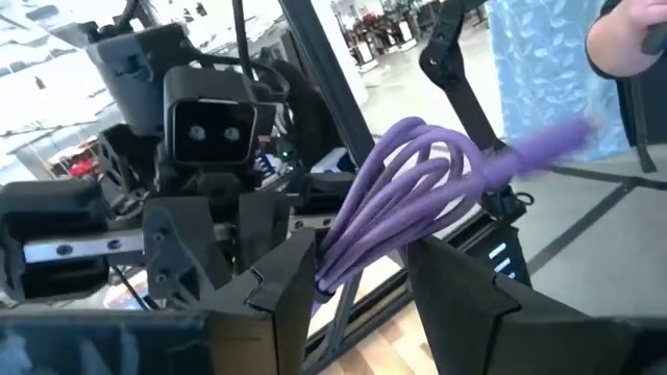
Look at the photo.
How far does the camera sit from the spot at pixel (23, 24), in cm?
About 400.4 cm
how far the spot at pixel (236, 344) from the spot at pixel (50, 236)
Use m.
About 0.172 m
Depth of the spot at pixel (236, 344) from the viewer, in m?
About 0.040 m
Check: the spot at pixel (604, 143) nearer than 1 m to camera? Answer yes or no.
No
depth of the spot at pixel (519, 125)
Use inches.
About 102.5 in
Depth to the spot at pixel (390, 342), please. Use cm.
About 62.6 cm
